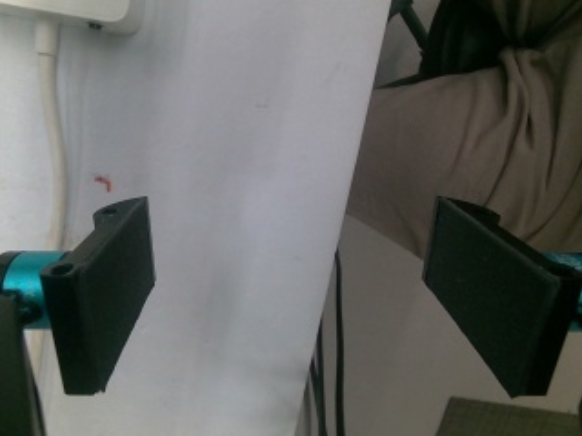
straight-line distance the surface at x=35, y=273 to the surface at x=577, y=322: 10.8 cm
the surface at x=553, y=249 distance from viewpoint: 41.8 cm
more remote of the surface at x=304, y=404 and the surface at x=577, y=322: the surface at x=304, y=404
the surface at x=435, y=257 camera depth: 12.3 cm
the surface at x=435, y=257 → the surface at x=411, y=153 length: 29.4 cm
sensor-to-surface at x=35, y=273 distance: 7.5 cm
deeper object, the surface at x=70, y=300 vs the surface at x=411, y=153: the surface at x=411, y=153
